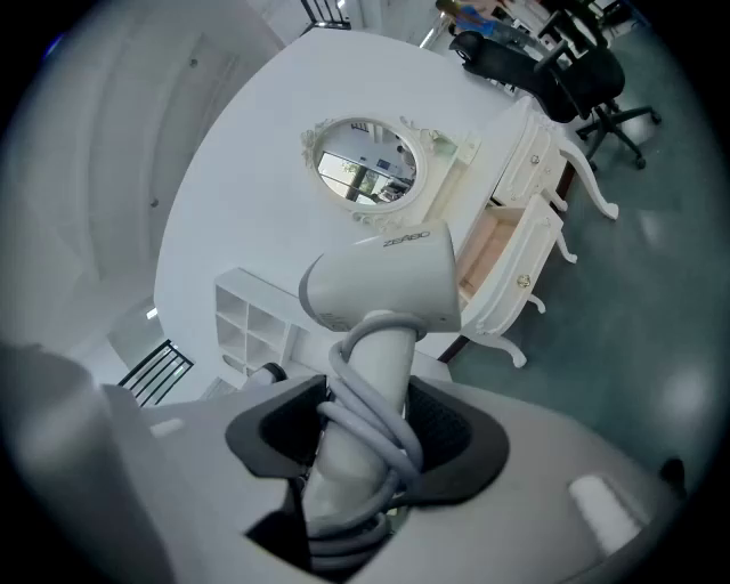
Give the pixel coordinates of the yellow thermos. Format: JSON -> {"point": null}
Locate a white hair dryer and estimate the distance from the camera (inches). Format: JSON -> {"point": [382, 293], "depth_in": 4.0}
